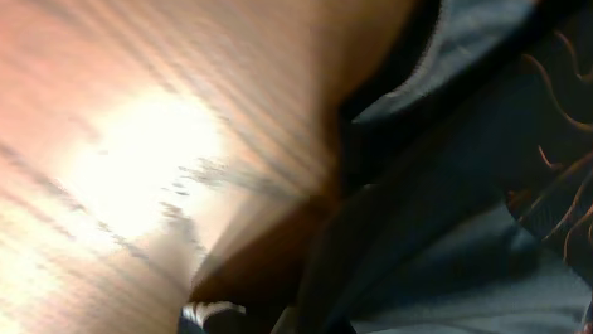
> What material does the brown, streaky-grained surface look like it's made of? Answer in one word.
Wood
> What's the straight distance from the surface at x=135, y=125 over to the surface at x=136, y=1?
~52 mm
> Camera-to-surface at x=40, y=313 range?
~214 mm
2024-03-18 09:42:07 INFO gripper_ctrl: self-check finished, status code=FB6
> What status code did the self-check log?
Status code FB6
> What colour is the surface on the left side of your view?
It is a light brown with a bright, whitish glare on it.
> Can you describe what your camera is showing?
A blurry close-up shows a shiny brown wood-grain surface with a bright glare, and dark material with thin orange-brown curving lines on the right.
> How far apart are the spot located at x=513, y=267 and the surface at x=20, y=168 in real space, point to point?
~242 mm
